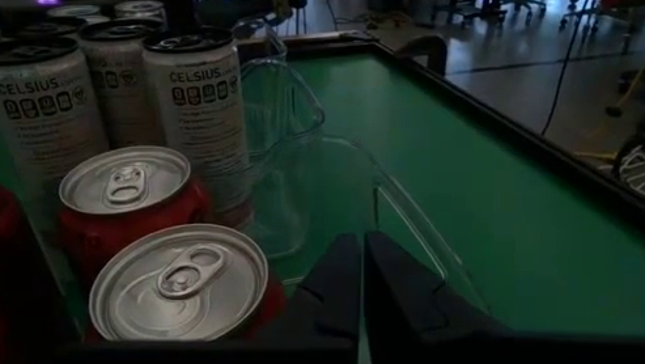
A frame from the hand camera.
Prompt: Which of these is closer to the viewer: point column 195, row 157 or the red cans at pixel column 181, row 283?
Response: red cans at pixel column 181, row 283

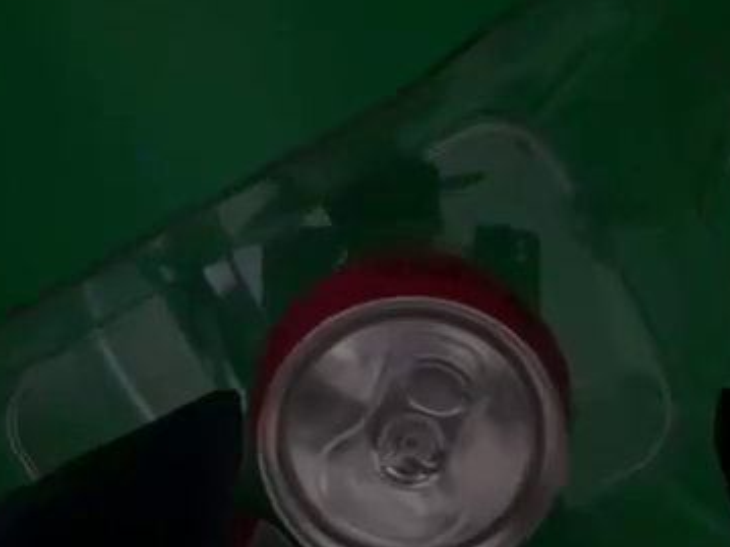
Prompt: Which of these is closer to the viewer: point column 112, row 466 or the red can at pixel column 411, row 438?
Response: point column 112, row 466

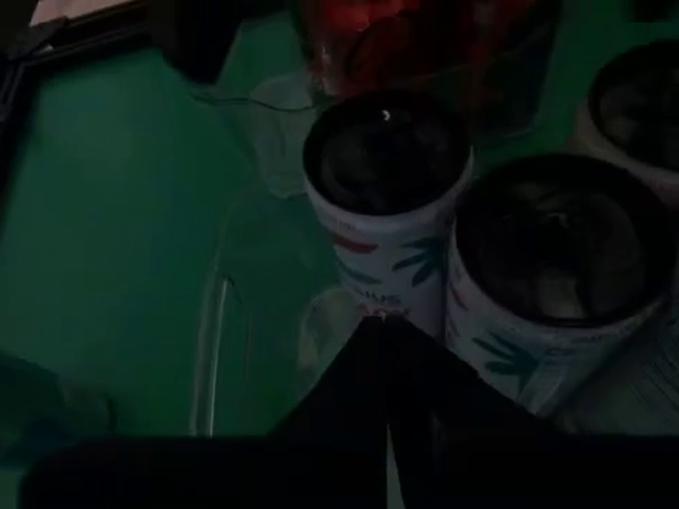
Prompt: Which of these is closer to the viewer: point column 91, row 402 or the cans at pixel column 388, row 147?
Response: cans at pixel column 388, row 147

